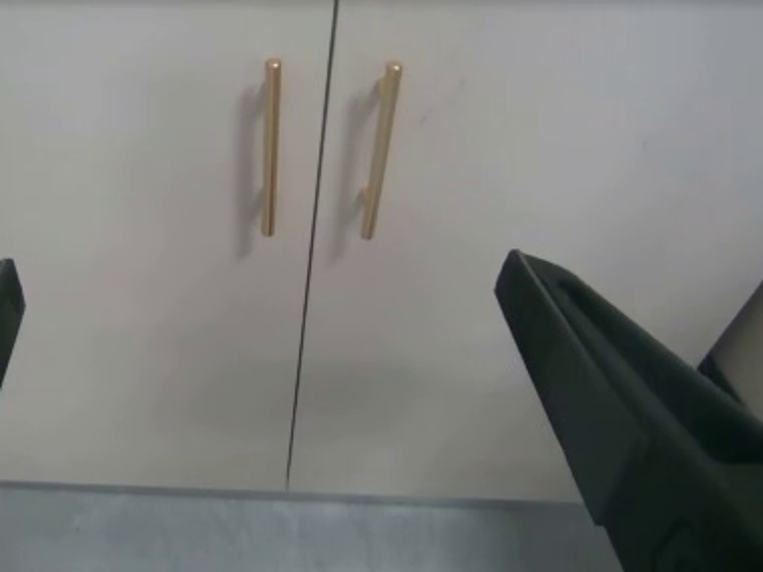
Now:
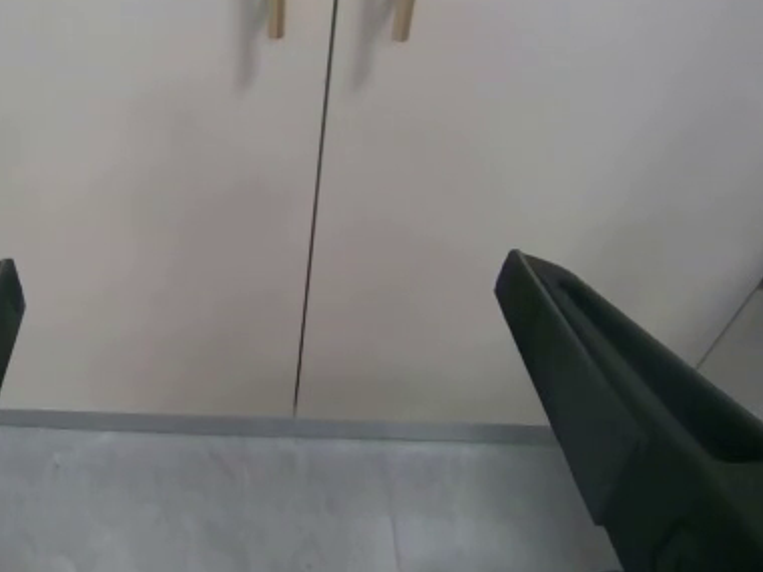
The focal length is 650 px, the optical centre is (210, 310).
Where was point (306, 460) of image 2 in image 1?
[297, 522]
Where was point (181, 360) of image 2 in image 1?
[188, 448]
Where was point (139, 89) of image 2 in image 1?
[156, 257]
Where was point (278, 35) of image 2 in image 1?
[269, 233]
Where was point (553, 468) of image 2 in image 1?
[516, 531]
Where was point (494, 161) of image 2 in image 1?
[450, 310]
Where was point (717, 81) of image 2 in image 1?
[627, 259]
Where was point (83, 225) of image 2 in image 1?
[106, 350]
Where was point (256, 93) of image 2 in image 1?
[252, 262]
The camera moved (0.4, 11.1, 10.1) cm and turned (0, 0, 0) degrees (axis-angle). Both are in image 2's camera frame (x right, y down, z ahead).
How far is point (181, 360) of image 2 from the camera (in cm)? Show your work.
Match in image 1: (188, 448)
Lens distortion: small
With the camera's turn undone = (188, 448) rotated by (0, 0, 0) degrees = (188, 448)
Shift in y = 448 - 360 = 88 px
Pixels from centre = 448 - 310 = 138 px
Depth = (focal length · move down - pixels from centre · move ahead) / shift = (650 · 11.1 - 138 · 10.1) / 88 = (7215 - 1393.8) / 88 = 5821.2 / 88 = 66.1 cm
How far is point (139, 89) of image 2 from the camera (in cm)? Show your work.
Match in image 1: (156, 257)
Lens distortion: small
With the camera's turn undone = (156, 257) rotated by (0, 0, 0) degrees = (156, 257)
Shift in y = 257 - 89 = 168 px
Pixels from centre = 257 - 310 = -53 px
Depth = (focal length · move down - pixels from centre · move ahead) / shift = (650 · 11.1 - (-53) · 10.1) / 168 = (7215 - (-535.3)) / 168 = 7750.3 / 168 = 46.1 cm
